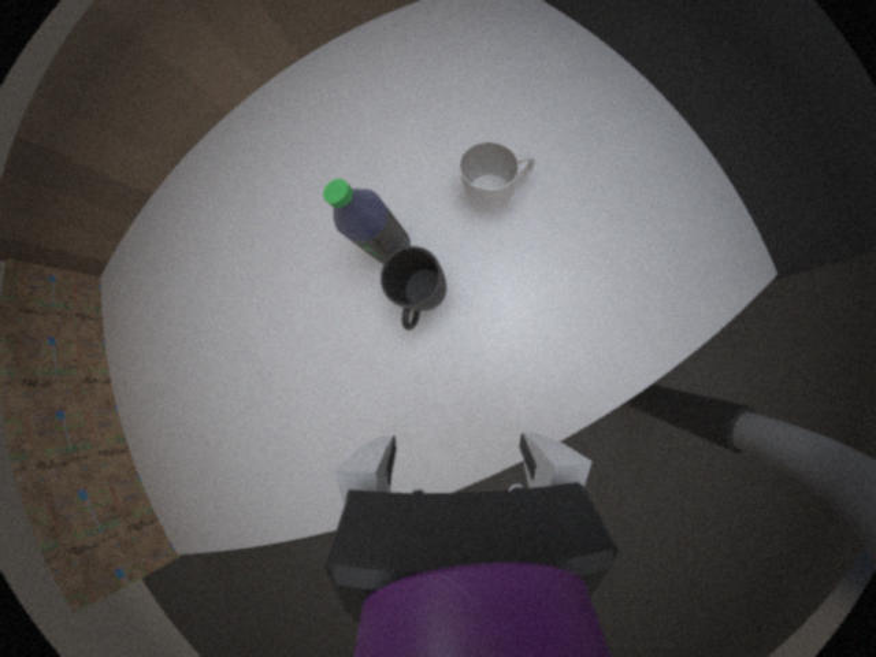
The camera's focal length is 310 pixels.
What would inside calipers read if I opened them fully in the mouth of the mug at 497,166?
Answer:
About 3 in
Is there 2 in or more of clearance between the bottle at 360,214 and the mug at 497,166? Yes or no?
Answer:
Yes
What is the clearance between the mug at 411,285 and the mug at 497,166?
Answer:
About 4 in
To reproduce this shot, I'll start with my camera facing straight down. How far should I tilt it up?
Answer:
About 10 degrees
